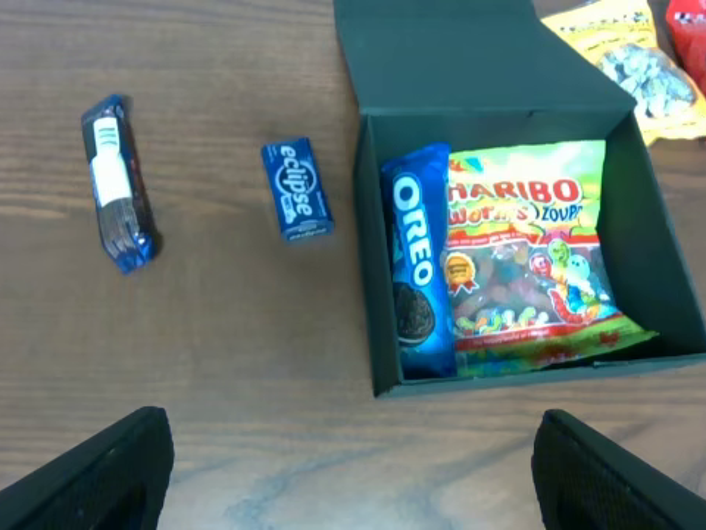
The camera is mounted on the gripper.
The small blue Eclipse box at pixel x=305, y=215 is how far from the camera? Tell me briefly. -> Estimated at 35.4 cm.
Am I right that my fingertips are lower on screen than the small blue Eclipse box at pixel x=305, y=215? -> Yes.
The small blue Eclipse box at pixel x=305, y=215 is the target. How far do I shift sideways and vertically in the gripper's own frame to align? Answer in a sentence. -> Go 3.2 cm left and 5.0 cm down.
